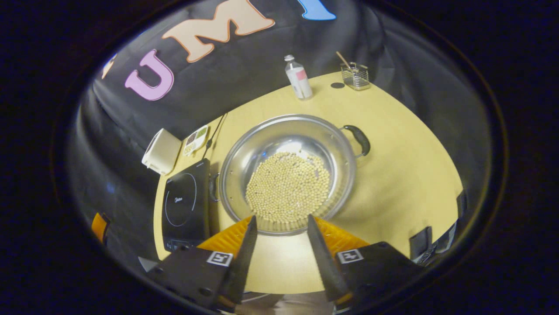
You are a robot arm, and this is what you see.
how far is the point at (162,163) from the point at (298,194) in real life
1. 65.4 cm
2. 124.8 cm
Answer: 1.
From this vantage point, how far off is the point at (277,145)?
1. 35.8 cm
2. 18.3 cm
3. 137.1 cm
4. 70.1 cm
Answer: 1.
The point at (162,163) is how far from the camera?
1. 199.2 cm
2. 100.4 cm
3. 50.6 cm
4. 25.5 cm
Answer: 3.
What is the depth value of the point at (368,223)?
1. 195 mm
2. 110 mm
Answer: 1.
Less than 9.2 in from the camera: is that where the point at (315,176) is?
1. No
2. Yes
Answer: 1.
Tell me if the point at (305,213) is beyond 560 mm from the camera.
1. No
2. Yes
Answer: 1.
